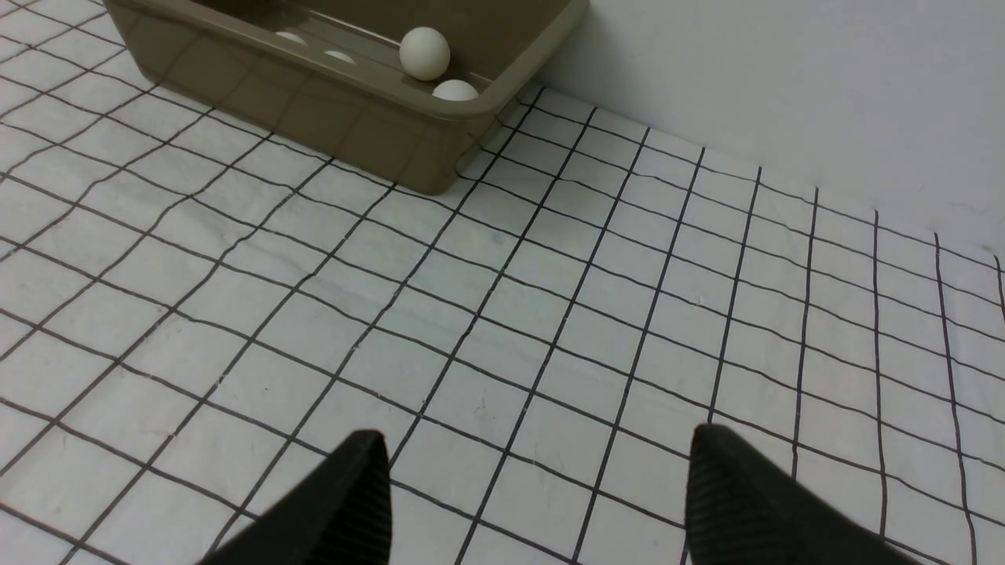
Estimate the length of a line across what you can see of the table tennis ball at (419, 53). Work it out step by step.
Actual span ≈ 4.0 cm
Edge pixels: (399, 53), (449, 53)
Span in the image = 449 - 399 = 50 px
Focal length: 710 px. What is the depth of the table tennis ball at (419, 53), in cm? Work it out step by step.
Distance from the camera = focal length · actual span / span in the image = 710 · 4.0 / 50 = 56.8 cm
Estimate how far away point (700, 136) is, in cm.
59.1
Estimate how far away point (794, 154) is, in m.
0.571
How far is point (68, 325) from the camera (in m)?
0.359
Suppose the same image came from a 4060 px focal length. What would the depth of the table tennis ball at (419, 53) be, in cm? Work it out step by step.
Distance from the camera = focal length · actual span / span in the image = 4060 · 4.0 / 50 = 324.8 cm
